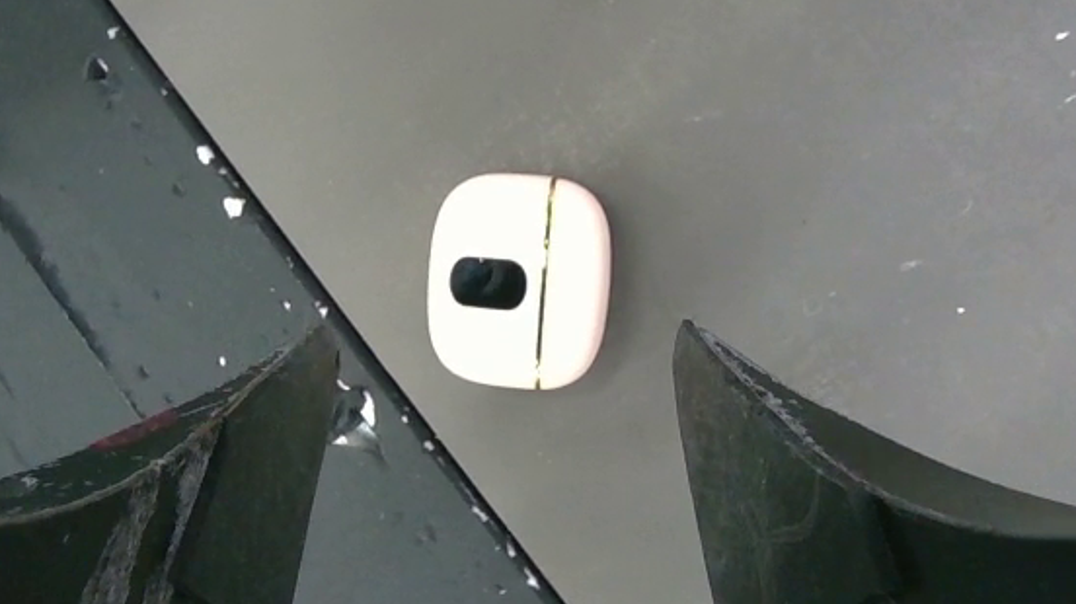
> which direction does the black base rail seen at <135, 254> need to be dragged to reach the charging case seen at <521, 283>, right or left?
right
> if the fingers only open to 3.6 inches, is the charging case seen at <521, 283> narrow enough for them? Return a boolean.
true
